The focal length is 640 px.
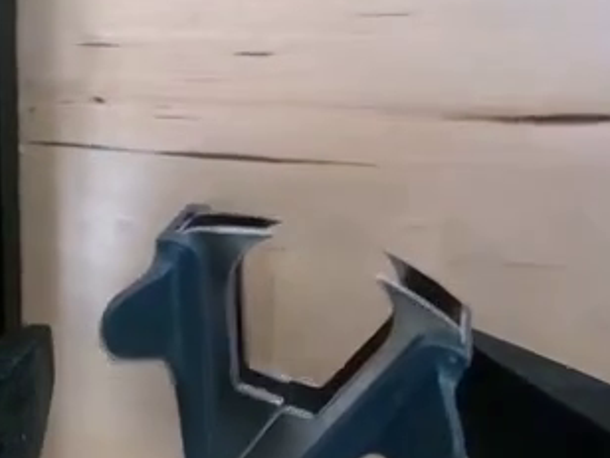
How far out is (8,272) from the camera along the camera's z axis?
0.116 metres

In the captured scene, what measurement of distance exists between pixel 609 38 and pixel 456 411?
0.059m

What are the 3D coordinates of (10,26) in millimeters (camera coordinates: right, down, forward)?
(-54, -37, 111)

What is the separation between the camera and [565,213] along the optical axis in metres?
0.108

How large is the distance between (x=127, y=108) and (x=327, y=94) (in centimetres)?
3.6

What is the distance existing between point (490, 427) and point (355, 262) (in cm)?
3.3

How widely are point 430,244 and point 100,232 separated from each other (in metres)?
0.059

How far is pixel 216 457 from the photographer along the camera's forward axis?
104mm

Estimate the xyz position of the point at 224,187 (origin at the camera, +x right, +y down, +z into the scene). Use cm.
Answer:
(-1.4, -0.7, 11.3)

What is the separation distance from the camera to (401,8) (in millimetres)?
106

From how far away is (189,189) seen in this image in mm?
114

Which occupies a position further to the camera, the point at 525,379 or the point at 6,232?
the point at 6,232

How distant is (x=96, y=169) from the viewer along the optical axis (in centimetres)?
11.5

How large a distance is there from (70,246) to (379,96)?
62mm

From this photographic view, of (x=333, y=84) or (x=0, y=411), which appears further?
(x=333, y=84)

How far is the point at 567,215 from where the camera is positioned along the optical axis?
0.108 meters

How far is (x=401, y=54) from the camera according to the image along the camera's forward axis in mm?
107

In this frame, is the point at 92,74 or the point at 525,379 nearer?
the point at 525,379

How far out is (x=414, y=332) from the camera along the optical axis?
0.311 ft

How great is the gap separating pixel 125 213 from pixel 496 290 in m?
0.065

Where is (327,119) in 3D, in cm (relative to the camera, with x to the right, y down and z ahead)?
(0.3, -1.8, 11.0)
